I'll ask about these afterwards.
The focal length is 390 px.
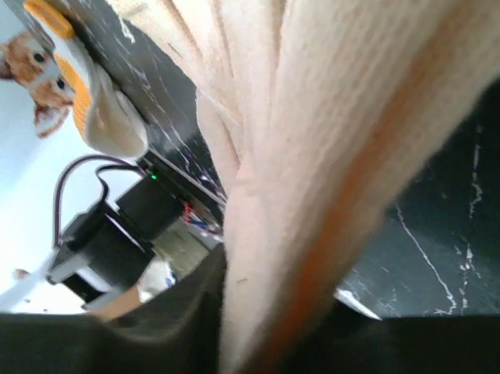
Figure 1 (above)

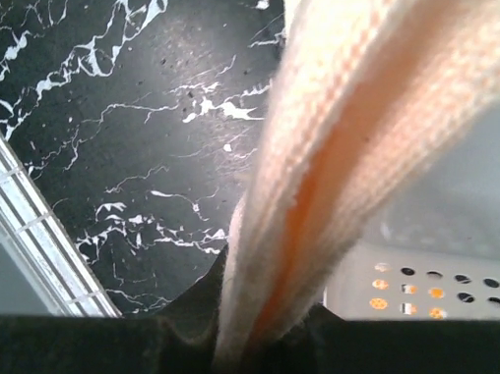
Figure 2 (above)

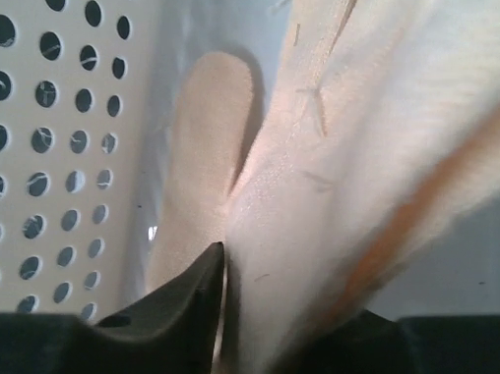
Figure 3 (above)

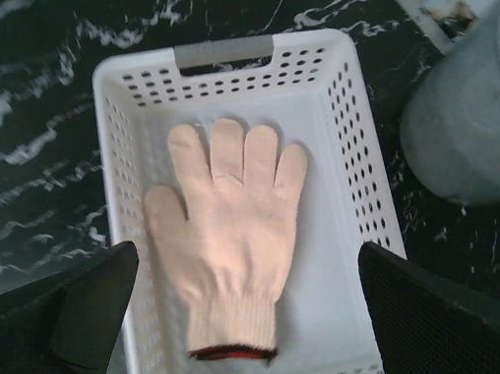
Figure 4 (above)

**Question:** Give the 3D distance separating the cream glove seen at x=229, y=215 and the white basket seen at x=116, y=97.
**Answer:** 0.139 meters

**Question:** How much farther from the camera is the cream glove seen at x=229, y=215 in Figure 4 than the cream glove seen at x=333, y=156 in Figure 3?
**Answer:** 0.219 meters

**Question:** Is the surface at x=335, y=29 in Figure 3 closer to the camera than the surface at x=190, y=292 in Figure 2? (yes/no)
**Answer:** no

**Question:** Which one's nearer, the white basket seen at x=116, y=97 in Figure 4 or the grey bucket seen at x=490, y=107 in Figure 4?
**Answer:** the grey bucket

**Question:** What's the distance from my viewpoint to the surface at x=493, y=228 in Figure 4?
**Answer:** 0.376 meters

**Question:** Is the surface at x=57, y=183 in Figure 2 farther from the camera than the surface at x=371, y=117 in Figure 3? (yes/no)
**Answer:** yes

